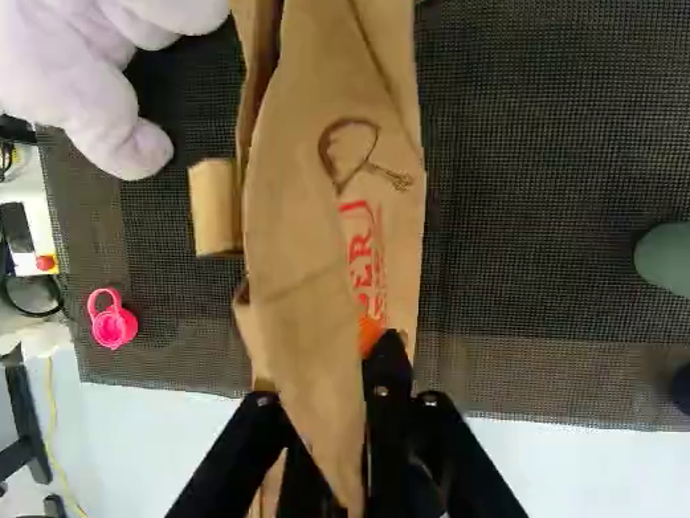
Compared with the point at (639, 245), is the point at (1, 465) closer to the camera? no
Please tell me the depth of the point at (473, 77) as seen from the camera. 34.7 cm
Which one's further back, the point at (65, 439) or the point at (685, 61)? the point at (65, 439)
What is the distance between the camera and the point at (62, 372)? 127.9 cm
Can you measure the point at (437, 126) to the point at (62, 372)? 168.9 cm
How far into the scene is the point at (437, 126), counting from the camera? 36.1 cm
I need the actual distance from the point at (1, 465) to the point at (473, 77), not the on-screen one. 205.8 cm
